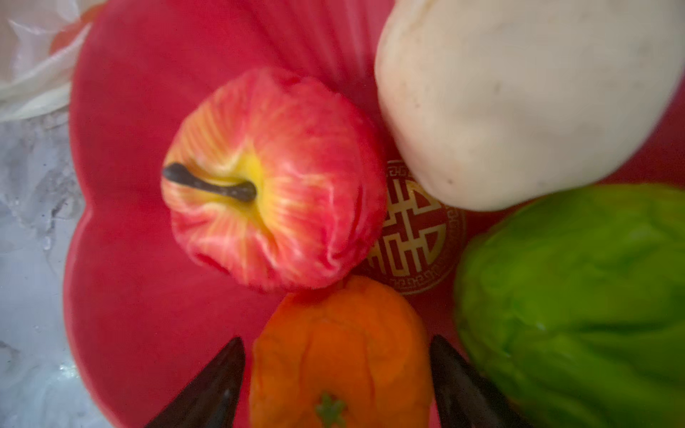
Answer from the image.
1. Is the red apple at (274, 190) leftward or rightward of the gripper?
I'd say left.
